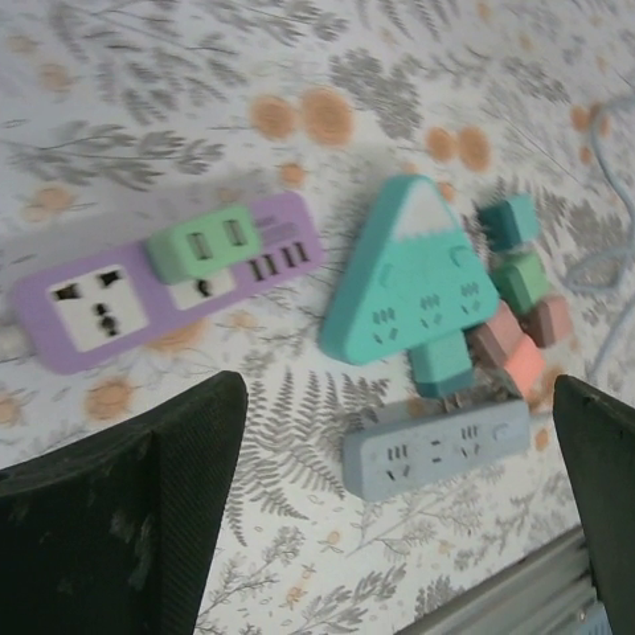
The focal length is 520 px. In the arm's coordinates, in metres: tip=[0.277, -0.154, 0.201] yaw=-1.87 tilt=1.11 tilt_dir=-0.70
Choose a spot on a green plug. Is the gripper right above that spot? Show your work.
Green plug: pixel (203, 245)
Going straight down, the gripper lands at: (195, 377)
Error right in the picture ≈ -0.022 m
Error up in the picture ≈ 0.060 m
Picture right, in the arm's axes = (cos(yaw), sin(yaw)) = (cos(-1.87), sin(-1.87)) = (-0.295, -0.956)
Picture up, in the arm's axes = (-sin(yaw), cos(yaw)) = (0.956, -0.295)
Move = error right × picture right + error up × picture up = -0.022 × (-0.295, -0.956) + 0.060 × (0.956, -0.295) = (0.064, 0.003) m
New position = tip + move = (0.277, -0.154) + (0.064, 0.003) = (0.341, -0.151) m
Length of the move = √(0.064² + 0.003²) = 0.064 m
Lined up (within 0.02 m)? 0.064 ≥ 0.02, so no
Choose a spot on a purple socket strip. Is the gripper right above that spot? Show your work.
Purple socket strip: pixel (94, 311)
Going straight down, the gripper lands at: (195, 377)
Error right in the picture ≈ -0.058 m
Error up in the picture ≈ 0.032 m
Picture right, in the arm's axes = (cos(yaw), sin(yaw)) = (cos(-1.87), sin(-1.87)) = (-0.295, -0.956)
Picture up, in the arm's axes = (-sin(yaw), cos(yaw)) = (0.956, -0.295)
Move = error right × picture right + error up × picture up = -0.058 × (-0.295, -0.956) + 0.032 × (0.956, -0.295) = (0.048, 0.046) m
New position = tip + move = (0.277, -0.154) + (0.048, 0.046) = (0.325, -0.108) m
Length of the move = √(0.048² + 0.046²) = 0.066 m
Lined up (within 0.02 m)? 0.066 ≥ 0.02, so no
